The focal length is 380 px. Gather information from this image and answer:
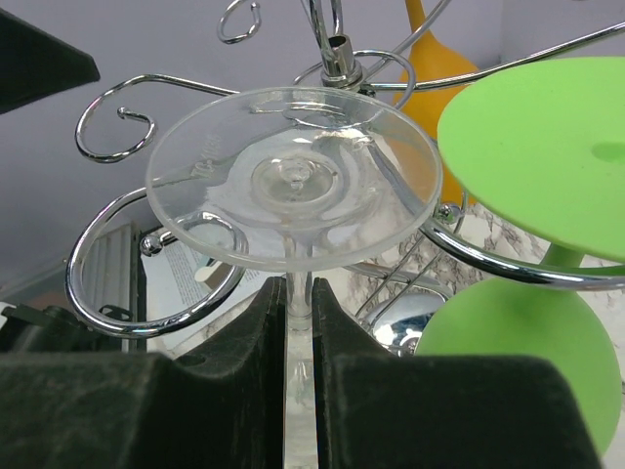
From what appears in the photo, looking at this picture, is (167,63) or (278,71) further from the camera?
(278,71)

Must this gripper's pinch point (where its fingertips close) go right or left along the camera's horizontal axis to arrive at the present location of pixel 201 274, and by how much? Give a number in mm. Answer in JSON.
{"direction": "left", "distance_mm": 152}

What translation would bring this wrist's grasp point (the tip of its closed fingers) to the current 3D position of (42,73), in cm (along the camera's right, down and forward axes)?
(-13.5, -10.4, 4.7)

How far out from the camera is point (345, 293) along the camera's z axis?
1.552 feet

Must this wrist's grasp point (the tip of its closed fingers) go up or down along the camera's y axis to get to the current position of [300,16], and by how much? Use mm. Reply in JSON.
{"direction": "up", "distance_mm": 335}

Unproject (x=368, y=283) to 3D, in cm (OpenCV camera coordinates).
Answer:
(6.5, 5.7, 47.2)

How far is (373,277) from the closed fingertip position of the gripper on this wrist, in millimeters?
337

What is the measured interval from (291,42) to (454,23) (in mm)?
279

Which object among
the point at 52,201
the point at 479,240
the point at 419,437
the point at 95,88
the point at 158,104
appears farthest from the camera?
the point at 52,201

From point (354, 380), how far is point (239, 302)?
497mm

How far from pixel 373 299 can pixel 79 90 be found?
485mm

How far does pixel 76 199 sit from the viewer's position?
63.2cm

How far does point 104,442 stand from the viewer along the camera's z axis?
0.095 feet

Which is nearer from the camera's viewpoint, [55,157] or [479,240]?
[479,240]

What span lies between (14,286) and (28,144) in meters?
0.298

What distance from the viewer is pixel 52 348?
1.352 ft

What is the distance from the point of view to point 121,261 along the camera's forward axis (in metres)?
0.642

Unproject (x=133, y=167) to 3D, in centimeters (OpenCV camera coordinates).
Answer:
(-29.8, -11.4, 62.3)

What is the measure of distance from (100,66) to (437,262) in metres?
0.509

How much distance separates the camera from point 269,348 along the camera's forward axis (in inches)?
3.28

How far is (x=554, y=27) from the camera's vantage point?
0.558 meters

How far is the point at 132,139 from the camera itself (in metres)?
0.590

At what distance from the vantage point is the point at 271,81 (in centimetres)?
59.5

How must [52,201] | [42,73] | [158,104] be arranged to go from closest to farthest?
[42,73] → [158,104] → [52,201]

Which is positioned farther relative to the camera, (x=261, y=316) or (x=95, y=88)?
(x=95, y=88)

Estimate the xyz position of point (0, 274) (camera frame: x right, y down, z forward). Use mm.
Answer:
(-570, 66, 684)
